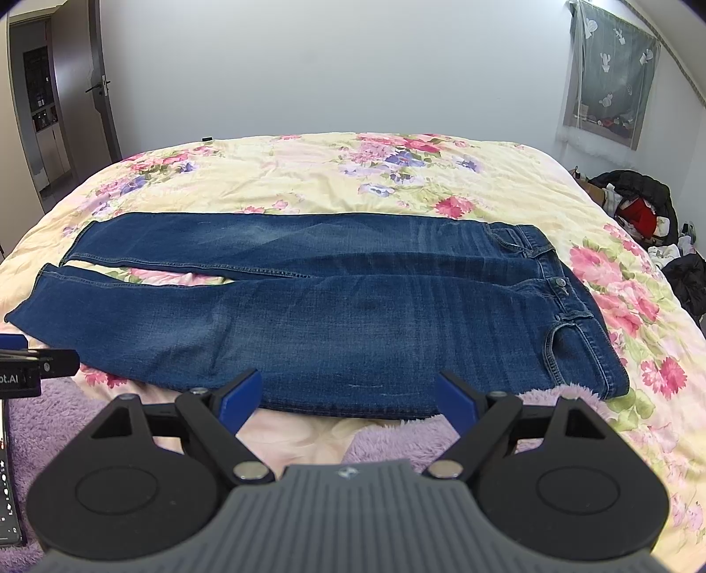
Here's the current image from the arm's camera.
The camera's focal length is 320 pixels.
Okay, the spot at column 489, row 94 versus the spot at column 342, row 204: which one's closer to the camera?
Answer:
Should be the spot at column 342, row 204.
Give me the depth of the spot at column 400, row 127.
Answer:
Around 1.93 m.
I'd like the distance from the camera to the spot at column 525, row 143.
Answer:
Its depth is about 1.91 m.
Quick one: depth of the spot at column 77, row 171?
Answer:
The camera is 1.93 m from the spot at column 77, row 171.
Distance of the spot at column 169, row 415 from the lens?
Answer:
The spot at column 169, row 415 sits about 0.08 m away.
